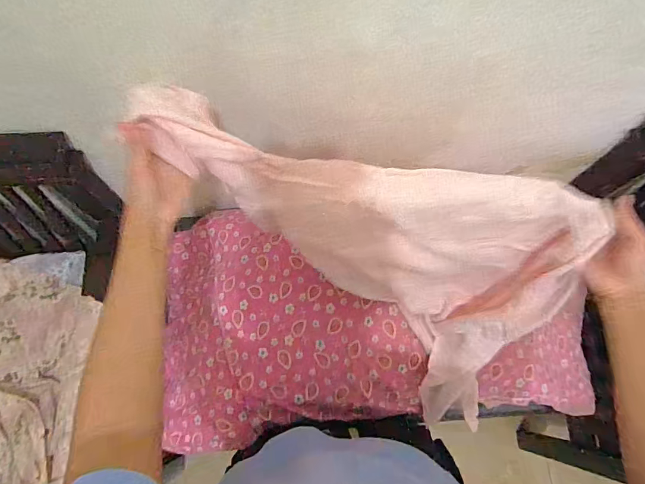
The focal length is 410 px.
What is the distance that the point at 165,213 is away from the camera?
45.5 centimetres

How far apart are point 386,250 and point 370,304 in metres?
0.192

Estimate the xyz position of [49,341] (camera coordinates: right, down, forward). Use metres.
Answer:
(-0.603, 0.218, 0.908)

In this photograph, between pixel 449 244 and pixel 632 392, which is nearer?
pixel 632 392

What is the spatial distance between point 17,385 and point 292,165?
0.803m

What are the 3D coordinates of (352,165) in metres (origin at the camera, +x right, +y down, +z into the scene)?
(0.038, -0.095, 0.512)

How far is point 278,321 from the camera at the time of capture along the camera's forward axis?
0.755 m

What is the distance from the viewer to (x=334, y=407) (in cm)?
74.9

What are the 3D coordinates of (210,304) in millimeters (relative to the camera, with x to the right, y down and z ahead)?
(-220, 122, 812)

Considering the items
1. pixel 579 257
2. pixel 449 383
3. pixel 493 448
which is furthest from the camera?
pixel 493 448

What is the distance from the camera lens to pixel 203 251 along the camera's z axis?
0.887m

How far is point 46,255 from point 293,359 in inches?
23.91

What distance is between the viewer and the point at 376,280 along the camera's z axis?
65.3 centimetres

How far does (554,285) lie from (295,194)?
14.41 inches

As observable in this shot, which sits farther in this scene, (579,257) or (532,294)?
(532,294)

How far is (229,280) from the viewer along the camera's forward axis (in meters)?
0.818

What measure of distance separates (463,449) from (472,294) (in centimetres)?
87.3

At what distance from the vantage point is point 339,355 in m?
0.742

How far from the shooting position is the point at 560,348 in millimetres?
845

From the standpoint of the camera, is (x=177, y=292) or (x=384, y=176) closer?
(x=384, y=176)

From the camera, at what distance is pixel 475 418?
30.38 inches

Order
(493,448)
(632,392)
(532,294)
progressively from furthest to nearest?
(493,448), (532,294), (632,392)

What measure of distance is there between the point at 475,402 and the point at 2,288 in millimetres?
1032
